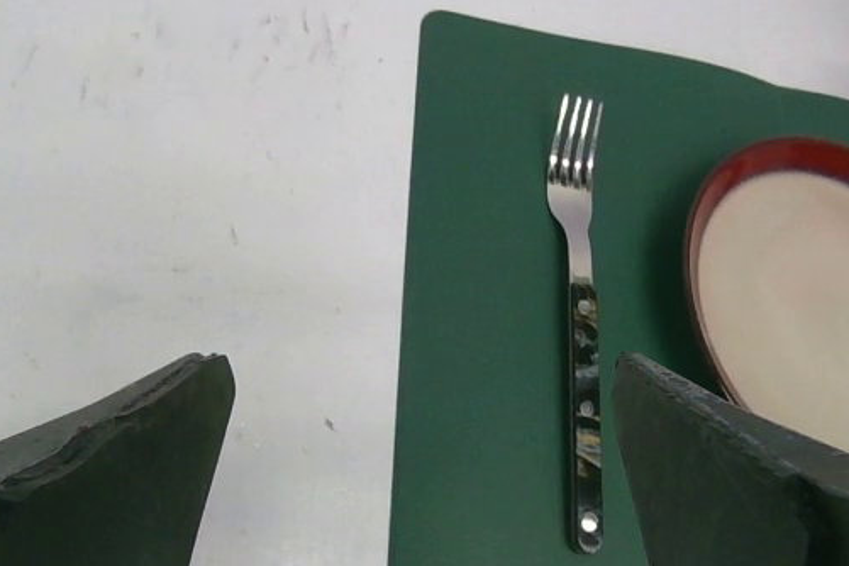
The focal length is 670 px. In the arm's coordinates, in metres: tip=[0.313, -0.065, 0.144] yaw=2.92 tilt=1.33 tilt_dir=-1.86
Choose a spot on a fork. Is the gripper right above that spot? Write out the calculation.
Fork: at (571, 163)
Spot straight below the gripper: (335, 467)
Gap right in the image: about 0.109 m
Gap up in the image: about 0.157 m
Image right, in the arm's axes = (cos(yaw), sin(yaw)) = (cos(2.92), sin(2.92)) = (-0.976, 0.220)
Image up, in the arm's axes = (-sin(yaw), cos(yaw)) = (-0.220, -0.976)
Move = gap right * image right + gap up * image up = 0.109 * (-0.976, 0.220) + 0.157 * (-0.220, -0.976) = (-0.141, -0.129) m
New position = tip + move = (0.313, -0.065) + (-0.141, -0.129) = (0.172, -0.194) m
Length of the move = sqrt((-0.141)^2 + (-0.129)^2) = 0.191 m
Lined up (within 0.02 m)? 0.191 >= 0.02, so no
